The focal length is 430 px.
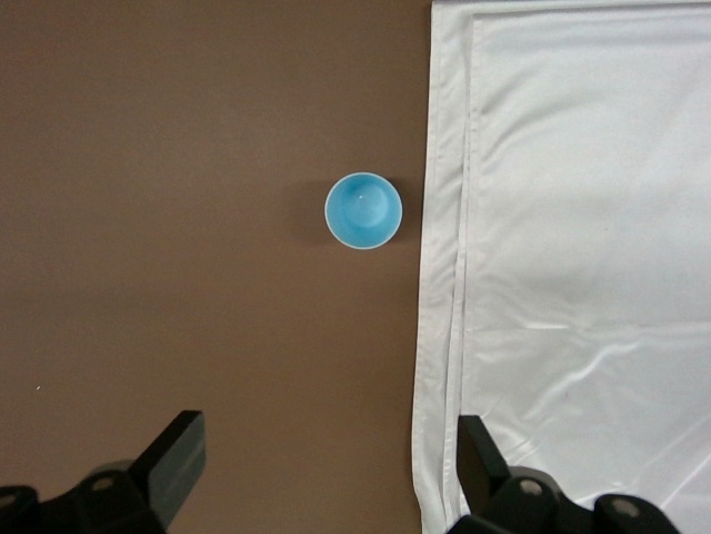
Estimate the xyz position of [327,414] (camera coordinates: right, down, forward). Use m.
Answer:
(-0.042, 0.189, 0.571)

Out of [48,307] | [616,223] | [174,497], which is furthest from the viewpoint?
[48,307]

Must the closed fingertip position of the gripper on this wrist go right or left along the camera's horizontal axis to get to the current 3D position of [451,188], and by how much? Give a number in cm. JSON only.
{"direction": "right", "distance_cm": 11.7}

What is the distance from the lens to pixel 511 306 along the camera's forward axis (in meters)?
0.523

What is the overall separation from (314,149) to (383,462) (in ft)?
1.368

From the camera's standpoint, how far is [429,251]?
51.6 centimetres

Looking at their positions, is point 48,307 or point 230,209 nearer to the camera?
point 230,209

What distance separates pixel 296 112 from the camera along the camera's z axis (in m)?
0.491

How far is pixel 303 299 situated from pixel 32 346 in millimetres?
374

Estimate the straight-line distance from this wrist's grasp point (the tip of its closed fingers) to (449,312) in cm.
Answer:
38.5

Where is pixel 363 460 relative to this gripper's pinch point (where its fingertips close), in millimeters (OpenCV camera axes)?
(17, 193, 420)

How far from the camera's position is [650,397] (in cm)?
54.1

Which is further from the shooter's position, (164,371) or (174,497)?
(164,371)

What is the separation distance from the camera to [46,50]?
488mm

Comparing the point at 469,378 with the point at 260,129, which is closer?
the point at 260,129

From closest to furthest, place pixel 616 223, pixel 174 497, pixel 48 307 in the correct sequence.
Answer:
pixel 174 497 < pixel 616 223 < pixel 48 307

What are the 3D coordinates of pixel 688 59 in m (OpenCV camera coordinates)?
(0.350, -0.226, 0.456)

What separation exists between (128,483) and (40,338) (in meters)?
0.590

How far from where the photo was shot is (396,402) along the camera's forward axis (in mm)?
562

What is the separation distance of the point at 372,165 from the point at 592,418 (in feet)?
1.399

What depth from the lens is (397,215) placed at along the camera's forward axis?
1.508 feet

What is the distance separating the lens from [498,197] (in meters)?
0.496

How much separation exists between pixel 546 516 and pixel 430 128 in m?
0.448

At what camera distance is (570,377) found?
54.0 centimetres

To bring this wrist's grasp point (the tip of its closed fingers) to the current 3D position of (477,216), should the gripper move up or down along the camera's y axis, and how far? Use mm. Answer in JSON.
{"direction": "up", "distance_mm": 127}

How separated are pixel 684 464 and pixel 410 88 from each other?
59.2cm

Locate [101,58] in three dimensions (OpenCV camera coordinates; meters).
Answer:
(-0.294, -0.244, 0.487)
